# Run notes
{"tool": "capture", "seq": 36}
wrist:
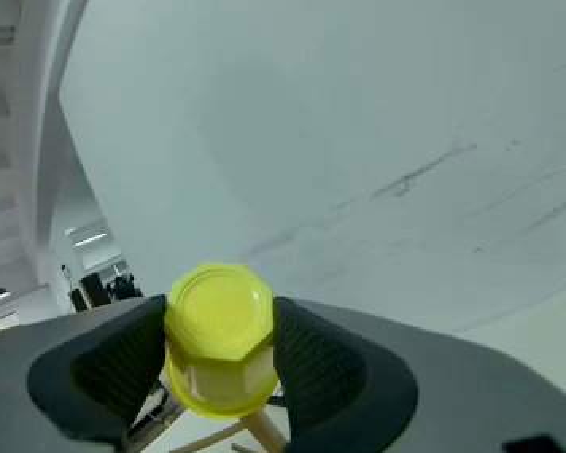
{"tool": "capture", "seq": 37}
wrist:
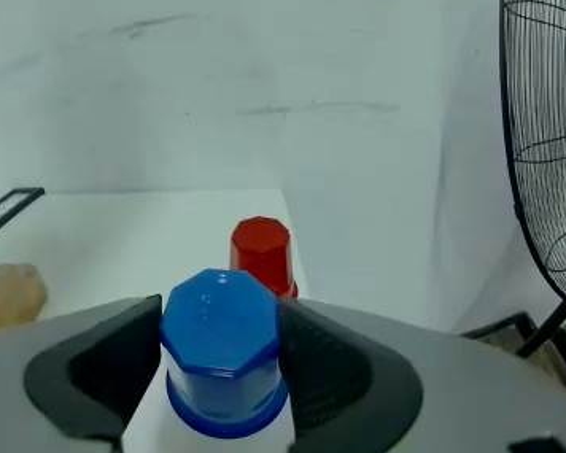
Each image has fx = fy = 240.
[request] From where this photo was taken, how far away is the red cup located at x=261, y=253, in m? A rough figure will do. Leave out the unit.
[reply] 0.19
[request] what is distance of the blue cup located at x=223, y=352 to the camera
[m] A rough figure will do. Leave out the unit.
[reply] 0.08
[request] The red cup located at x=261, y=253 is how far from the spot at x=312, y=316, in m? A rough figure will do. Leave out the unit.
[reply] 0.11
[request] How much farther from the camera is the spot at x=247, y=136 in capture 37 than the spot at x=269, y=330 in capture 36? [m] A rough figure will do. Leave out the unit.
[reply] 0.26
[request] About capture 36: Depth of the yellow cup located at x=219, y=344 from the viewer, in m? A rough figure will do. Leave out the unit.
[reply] 0.10
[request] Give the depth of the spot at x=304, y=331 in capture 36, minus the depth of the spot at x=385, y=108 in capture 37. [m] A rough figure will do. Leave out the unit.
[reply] -0.28
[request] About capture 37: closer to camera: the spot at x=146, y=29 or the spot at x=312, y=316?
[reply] spot at x=312, y=316
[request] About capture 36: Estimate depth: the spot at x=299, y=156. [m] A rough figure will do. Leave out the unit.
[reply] 0.41
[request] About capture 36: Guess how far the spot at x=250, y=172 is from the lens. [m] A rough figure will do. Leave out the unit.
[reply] 0.46
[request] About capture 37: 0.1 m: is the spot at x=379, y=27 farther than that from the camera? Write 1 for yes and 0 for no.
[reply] 1
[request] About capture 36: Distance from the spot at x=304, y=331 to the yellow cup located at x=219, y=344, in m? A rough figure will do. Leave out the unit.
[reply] 0.04
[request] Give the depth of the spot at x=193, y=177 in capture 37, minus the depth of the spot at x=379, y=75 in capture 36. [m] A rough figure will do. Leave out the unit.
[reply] 0.09
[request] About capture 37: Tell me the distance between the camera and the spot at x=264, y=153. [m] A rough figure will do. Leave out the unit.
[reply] 0.39
